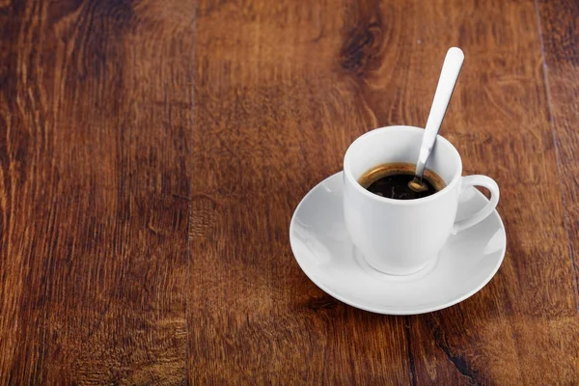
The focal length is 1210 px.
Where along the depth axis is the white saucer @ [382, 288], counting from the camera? 0.705 meters from the camera.
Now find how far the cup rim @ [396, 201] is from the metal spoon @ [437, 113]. I'd say 0.060 meters.
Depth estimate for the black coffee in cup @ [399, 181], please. Maybe 0.717 meters.
